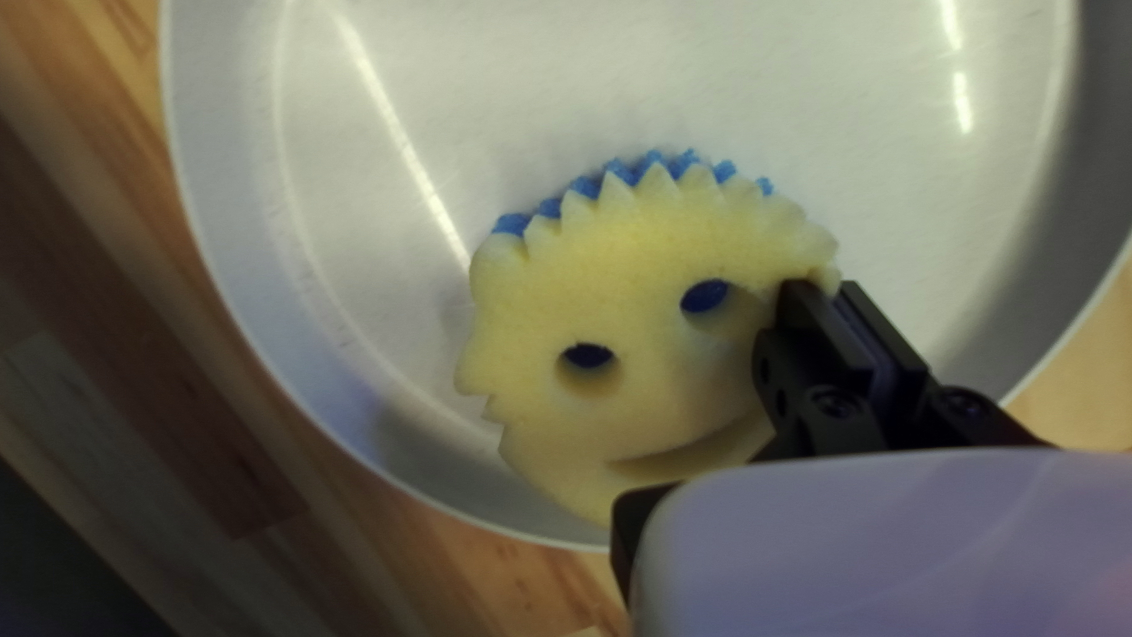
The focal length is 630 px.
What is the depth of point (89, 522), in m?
0.232
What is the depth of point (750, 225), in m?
0.144
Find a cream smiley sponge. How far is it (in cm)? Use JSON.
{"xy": [627, 279], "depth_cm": 15.1}
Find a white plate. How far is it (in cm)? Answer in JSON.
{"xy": [383, 122], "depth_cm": 17.3}
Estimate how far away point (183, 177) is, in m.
0.156
